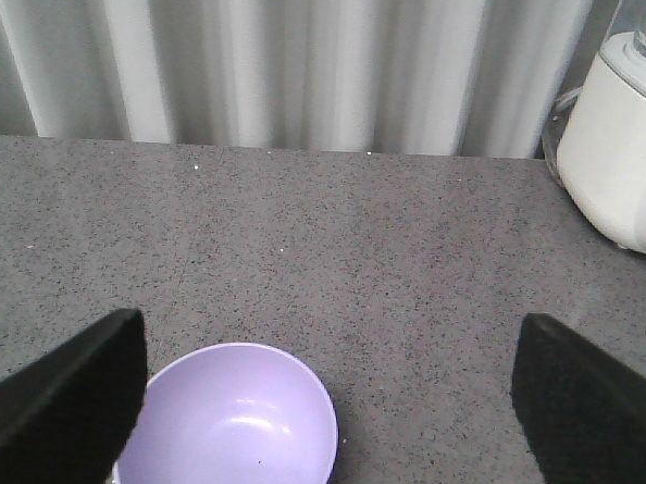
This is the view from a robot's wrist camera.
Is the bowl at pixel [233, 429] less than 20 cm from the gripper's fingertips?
no
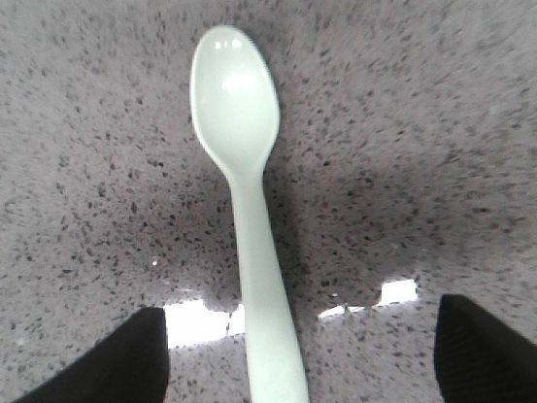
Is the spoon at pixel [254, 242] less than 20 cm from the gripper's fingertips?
yes
